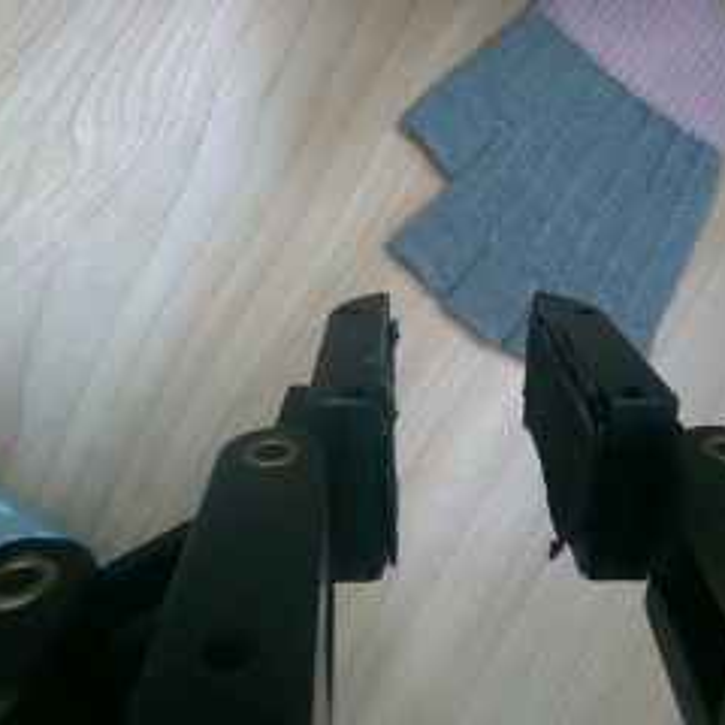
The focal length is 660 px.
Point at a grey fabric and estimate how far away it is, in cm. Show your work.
Location: (569, 209)
Edge pixels: (418, 104), (670, 298)
Span in the image = sqrt((670 - 418)^2 + (298 - 104)^2) = 318 px
True span: about 10.9 cm
Distance from the camera = focal length * true span / span in the image = 660 * 10.9 / 318 = 22.6 cm
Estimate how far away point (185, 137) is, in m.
0.209
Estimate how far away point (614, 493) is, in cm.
8.2
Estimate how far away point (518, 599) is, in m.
0.206
